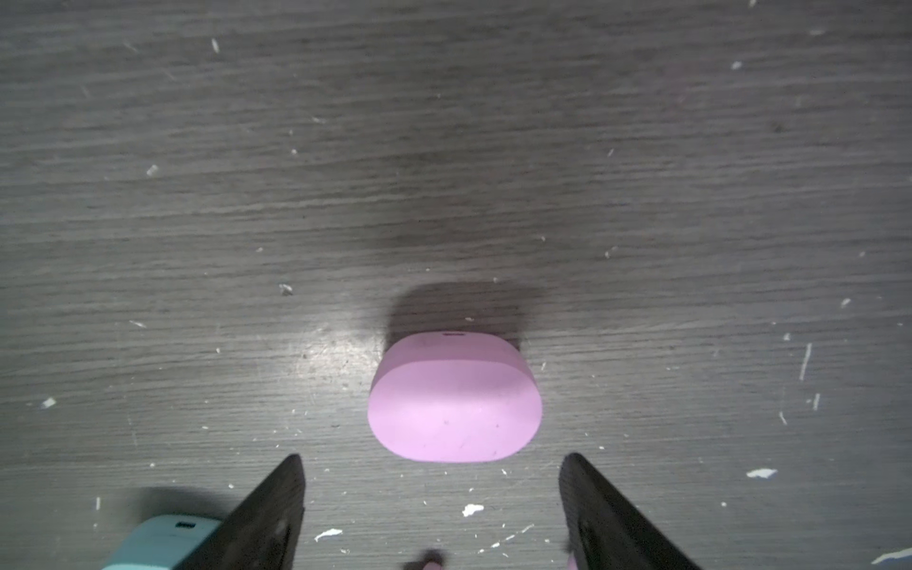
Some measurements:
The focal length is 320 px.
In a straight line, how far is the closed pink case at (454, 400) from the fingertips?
19 mm
